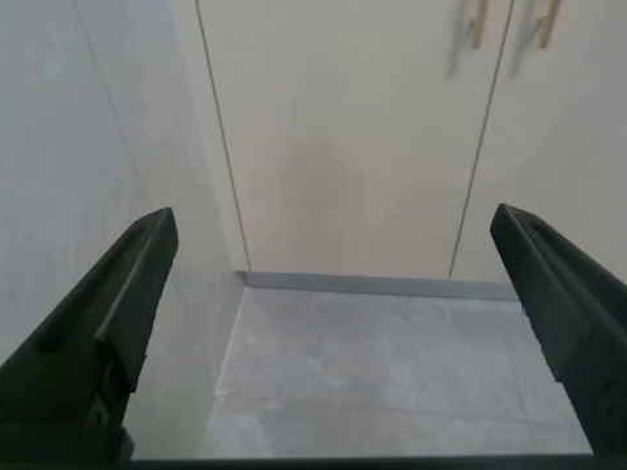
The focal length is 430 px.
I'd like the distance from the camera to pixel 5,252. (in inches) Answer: 12.7 in.
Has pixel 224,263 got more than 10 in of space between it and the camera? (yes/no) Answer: Yes.
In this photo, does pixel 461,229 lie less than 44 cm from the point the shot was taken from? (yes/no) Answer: No.
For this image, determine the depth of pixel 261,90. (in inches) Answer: 25.5 in.
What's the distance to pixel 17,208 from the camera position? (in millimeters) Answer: 332 mm.
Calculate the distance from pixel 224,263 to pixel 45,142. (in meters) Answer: 0.514 m.
